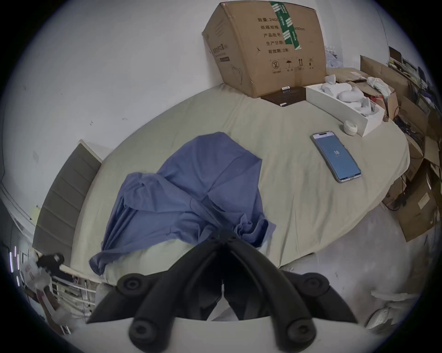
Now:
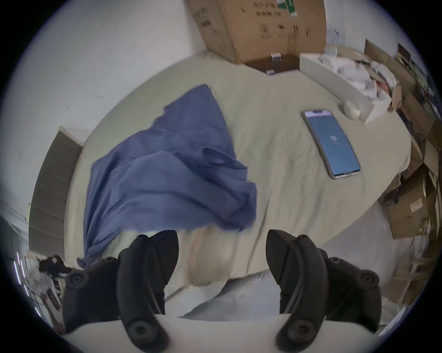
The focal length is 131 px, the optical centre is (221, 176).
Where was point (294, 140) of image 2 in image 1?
[307, 158]
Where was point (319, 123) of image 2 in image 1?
[324, 142]
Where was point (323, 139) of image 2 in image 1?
[329, 154]
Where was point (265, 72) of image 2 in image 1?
[279, 104]
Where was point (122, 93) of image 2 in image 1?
[146, 120]
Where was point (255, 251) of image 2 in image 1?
[286, 243]
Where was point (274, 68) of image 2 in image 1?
[286, 100]
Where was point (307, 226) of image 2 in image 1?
[324, 219]
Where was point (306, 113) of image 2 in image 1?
[314, 136]
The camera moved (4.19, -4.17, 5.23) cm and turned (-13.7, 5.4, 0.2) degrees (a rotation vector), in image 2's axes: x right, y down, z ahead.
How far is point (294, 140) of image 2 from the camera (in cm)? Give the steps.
In image 1: (307, 158)
Lens distortion: too large to triangulate
Depth by eye ≈ 20.9 cm
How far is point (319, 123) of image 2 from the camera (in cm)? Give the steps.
In image 1: (324, 142)
Lens distortion: too large to triangulate
Depth by eye ≈ 20.2 cm
